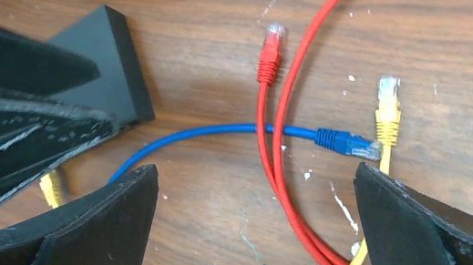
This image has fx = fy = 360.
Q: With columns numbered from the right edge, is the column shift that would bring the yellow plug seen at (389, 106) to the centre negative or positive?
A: Positive.
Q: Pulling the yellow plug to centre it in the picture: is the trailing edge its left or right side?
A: Right.
